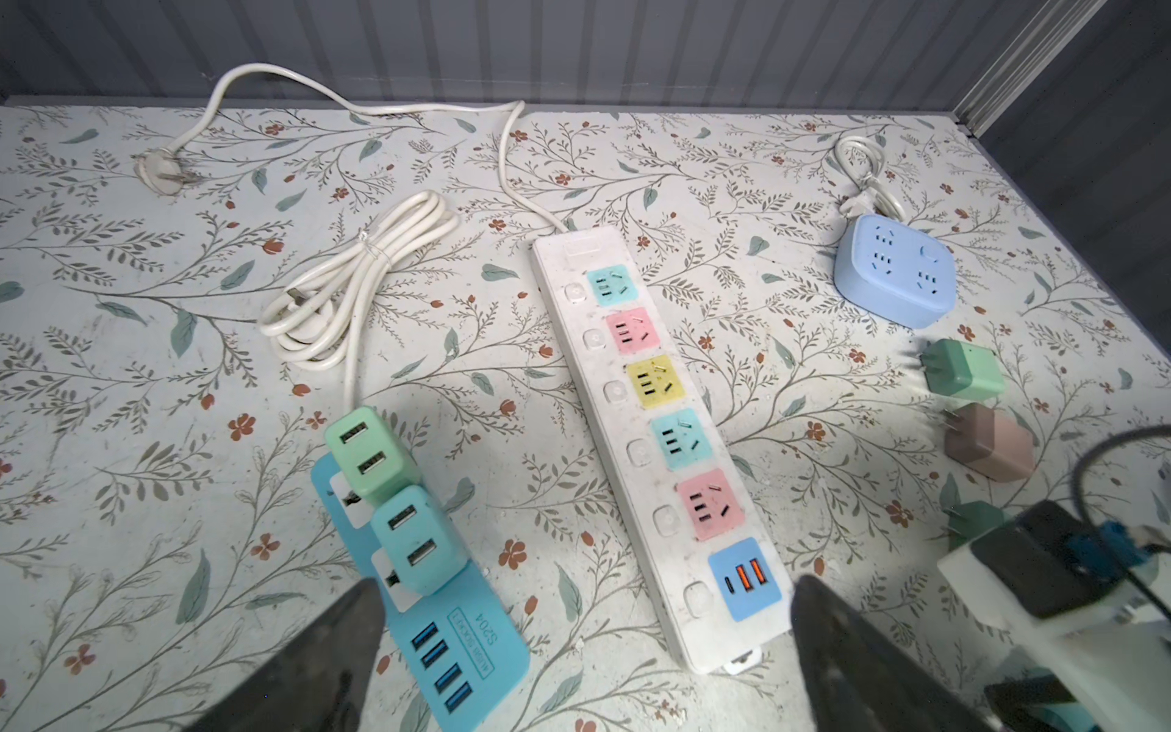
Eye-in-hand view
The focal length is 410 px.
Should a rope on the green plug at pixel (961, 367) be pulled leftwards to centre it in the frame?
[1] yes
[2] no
[1] yes
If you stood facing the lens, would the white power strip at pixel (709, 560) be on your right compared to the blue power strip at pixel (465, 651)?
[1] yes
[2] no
[2] no
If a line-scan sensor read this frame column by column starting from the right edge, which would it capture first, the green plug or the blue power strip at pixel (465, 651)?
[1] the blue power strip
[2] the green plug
[2] the green plug
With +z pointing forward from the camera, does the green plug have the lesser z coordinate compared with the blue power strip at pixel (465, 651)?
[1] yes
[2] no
[2] no
